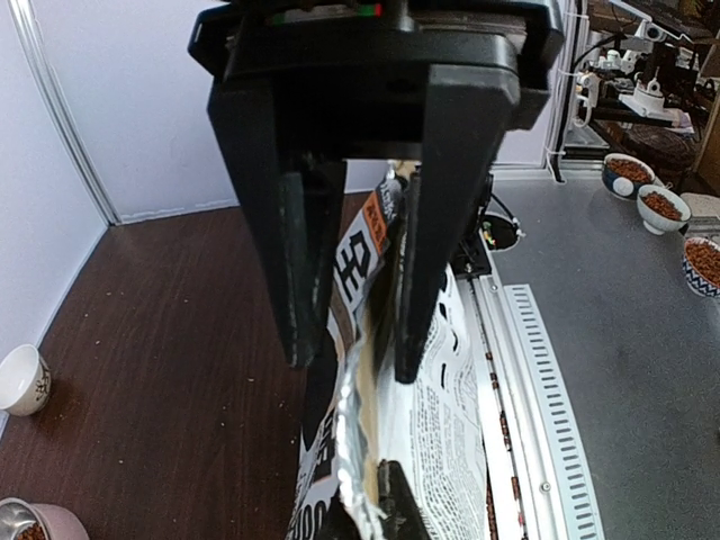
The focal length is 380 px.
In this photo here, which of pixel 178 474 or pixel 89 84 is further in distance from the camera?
pixel 89 84

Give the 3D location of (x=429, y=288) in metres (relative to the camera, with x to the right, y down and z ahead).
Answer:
(0.014, 0.002, 0.090)

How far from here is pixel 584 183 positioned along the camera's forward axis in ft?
2.21

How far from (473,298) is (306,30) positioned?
463 millimetres

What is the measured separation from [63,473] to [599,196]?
1.00 m

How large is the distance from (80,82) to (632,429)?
108.5 centimetres

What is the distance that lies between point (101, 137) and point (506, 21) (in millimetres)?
871

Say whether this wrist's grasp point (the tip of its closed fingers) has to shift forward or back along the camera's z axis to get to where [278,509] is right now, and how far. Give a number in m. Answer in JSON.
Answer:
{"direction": "forward", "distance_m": 0.239}

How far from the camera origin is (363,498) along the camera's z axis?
6.9 cm

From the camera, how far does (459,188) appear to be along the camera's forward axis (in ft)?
0.26

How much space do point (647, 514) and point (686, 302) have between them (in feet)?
1.12

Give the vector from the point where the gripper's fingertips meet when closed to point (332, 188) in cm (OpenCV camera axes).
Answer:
(-1.4, -8.5, 3.5)

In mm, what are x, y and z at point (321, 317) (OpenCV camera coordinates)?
(-15, 11, 118)

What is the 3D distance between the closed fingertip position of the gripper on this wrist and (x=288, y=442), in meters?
0.33

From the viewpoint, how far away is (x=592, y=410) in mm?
368

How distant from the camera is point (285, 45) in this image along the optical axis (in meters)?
0.08

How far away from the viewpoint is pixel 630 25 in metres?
0.48

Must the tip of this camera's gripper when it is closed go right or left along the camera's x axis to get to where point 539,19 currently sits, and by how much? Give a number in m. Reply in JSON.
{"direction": "right", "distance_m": 0.040}

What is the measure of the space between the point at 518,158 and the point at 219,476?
29.79 inches

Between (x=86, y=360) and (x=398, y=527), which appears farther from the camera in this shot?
(x=86, y=360)

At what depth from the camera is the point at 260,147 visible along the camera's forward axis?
0.08m

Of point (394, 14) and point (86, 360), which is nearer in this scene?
point (394, 14)

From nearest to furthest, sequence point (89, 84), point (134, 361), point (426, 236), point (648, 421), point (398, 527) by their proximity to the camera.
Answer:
point (398, 527), point (426, 236), point (648, 421), point (134, 361), point (89, 84)

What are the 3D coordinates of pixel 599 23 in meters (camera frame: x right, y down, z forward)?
(0.407, -0.460, 0.481)

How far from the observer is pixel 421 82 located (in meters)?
0.08

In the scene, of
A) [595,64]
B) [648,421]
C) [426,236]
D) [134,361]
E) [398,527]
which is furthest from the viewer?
[595,64]

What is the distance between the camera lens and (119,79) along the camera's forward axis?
0.56 m
